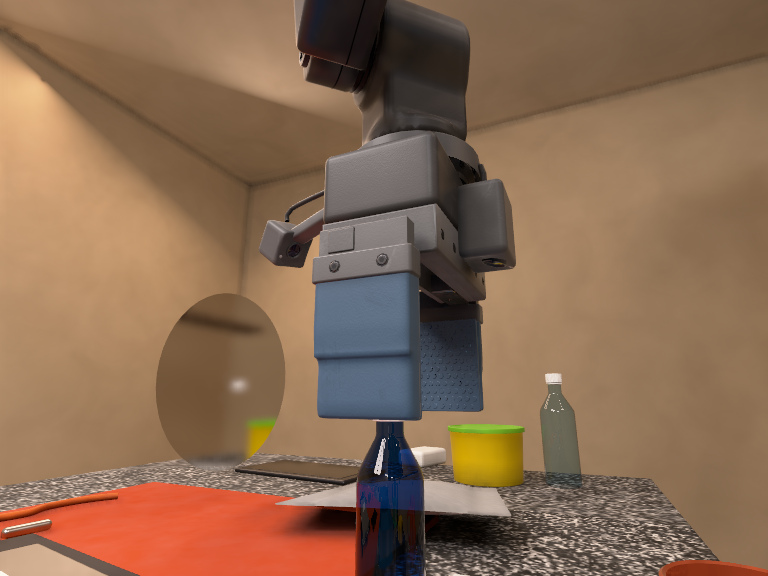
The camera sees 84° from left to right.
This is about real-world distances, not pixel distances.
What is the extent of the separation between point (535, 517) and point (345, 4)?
682 mm

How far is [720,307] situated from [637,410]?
2.086ft

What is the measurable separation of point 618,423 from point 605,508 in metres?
1.688

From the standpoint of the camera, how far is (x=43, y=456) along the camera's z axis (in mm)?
2033

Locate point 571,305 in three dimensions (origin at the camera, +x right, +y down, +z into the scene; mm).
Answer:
(1031, 96, 2333)

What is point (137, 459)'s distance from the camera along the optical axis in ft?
8.050

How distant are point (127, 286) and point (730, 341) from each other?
3.205 metres

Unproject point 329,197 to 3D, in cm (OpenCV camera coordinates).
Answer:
(-2.4, -4.0, 18.8)

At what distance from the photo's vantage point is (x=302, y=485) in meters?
0.855

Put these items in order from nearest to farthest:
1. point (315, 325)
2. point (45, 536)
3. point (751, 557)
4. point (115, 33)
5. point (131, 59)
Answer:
point (315, 325)
point (45, 536)
point (751, 557)
point (115, 33)
point (131, 59)

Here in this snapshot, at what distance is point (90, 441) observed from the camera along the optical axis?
223.2cm

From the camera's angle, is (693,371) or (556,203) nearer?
(693,371)

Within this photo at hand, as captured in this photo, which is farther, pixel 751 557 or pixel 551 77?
pixel 551 77

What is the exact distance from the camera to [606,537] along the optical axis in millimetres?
536

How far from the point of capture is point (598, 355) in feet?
7.294

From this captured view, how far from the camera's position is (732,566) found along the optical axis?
28.9cm

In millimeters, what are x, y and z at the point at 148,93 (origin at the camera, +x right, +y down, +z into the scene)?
(-1381, -1141, 2489)

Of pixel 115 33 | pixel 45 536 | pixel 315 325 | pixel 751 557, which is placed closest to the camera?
pixel 315 325

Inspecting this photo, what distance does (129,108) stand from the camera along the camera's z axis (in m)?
2.618

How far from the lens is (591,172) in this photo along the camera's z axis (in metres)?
2.452

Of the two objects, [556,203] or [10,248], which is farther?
[556,203]

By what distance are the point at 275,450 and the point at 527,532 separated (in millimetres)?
2644

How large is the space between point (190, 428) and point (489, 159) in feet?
8.443
